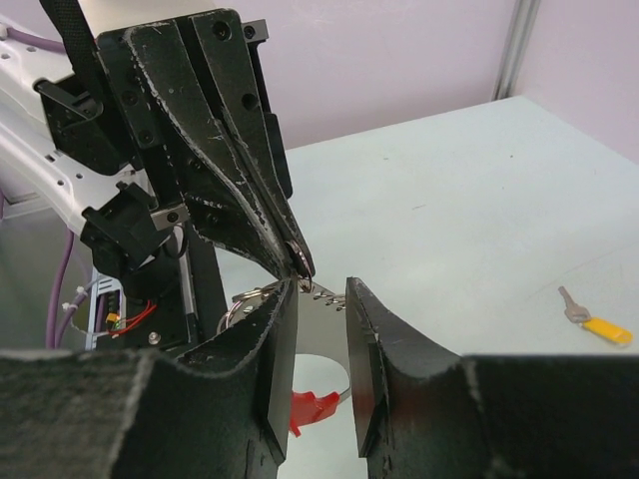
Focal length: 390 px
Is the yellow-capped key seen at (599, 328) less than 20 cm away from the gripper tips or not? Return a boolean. false
